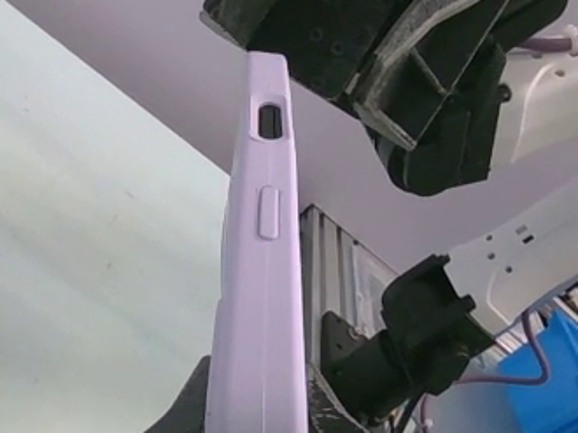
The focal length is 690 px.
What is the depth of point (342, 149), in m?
0.83
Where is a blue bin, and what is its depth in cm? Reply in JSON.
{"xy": [571, 416], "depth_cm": 81.1}
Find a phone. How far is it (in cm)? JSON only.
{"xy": [256, 416], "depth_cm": 9.0}
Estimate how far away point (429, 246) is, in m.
0.90
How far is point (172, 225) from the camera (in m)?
0.61
